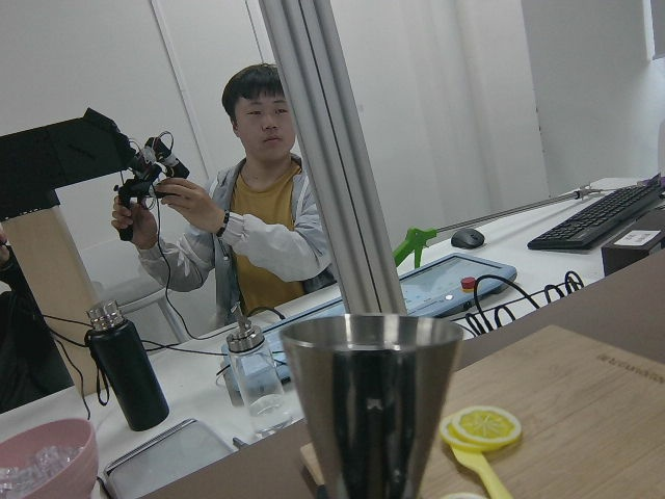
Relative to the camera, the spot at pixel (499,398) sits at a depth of 1.5 ft.
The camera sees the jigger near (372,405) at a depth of 0.4 ft.
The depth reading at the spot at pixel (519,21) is 6.8 ft.
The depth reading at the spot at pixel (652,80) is 7.9 ft.
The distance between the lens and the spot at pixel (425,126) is 8.9 ft.
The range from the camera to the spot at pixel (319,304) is 3.7 ft.
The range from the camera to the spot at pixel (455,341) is 0.4 ft.
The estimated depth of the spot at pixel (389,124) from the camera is 8.7 ft.
